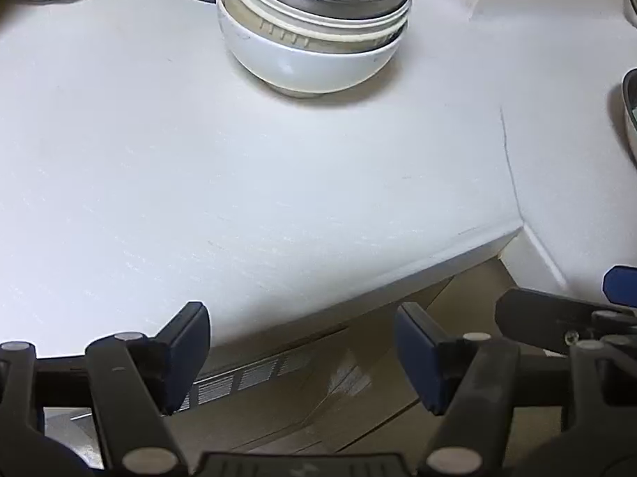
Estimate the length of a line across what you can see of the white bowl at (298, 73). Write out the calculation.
Actual span ≈ 9.8 cm
Opposite edges: (219, 25), (374, 74)
Apparent span = √((374 - 219)² + (74 - 25)²) = 163 px
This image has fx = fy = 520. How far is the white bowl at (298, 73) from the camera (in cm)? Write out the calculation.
Depth = focal length · actual span / apparent span = 520 · 9.8 / 163 = 31.3 cm
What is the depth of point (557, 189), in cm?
34.0
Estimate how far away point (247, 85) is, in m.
0.35
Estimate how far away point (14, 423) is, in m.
0.06
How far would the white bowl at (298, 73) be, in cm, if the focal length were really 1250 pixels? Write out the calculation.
Depth = focal length · actual span / apparent span = 1250 · 9.8 / 163 = 75.2 cm
